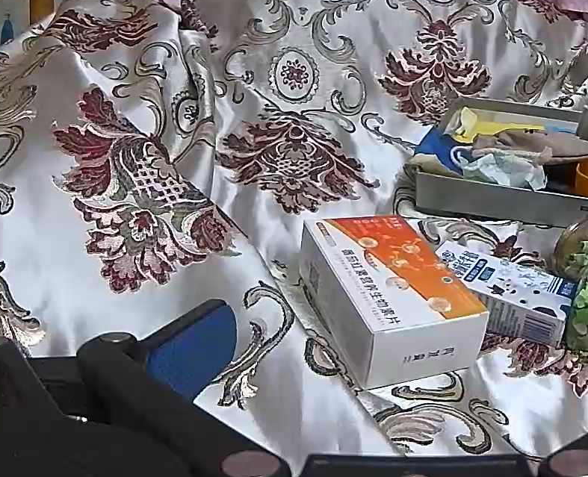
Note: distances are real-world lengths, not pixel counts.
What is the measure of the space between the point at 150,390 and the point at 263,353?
20.0 centimetres

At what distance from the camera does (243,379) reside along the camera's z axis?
27.6 centimetres

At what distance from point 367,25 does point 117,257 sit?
1.775 ft

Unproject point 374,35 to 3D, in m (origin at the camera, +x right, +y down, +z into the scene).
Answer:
(0.104, -0.275, 0.720)

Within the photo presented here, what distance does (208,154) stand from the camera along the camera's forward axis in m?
0.436

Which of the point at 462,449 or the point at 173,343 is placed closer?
the point at 173,343

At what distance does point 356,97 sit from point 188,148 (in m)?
0.306

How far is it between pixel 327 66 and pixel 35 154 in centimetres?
44.2

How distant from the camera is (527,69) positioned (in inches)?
28.43

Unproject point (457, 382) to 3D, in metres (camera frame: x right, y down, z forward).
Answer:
(0.093, 0.087, 0.313)

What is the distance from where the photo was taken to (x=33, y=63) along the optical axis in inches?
16.62

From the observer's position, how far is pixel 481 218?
0.499 meters

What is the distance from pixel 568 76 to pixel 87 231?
721mm

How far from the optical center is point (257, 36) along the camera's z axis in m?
0.695

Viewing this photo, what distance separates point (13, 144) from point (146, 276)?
13.4 cm

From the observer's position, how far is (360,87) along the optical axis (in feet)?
2.275

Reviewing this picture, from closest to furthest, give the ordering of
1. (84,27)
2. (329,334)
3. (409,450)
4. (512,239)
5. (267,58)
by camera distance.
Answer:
(409,450), (329,334), (512,239), (84,27), (267,58)

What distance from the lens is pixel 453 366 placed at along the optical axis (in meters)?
0.318

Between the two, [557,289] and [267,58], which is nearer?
[557,289]

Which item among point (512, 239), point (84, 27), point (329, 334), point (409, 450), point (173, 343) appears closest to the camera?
point (173, 343)

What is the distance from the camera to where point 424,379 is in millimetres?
314

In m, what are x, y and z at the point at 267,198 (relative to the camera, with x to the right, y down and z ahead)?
(-0.022, -0.034, 0.473)

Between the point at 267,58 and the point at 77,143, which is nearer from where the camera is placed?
the point at 77,143
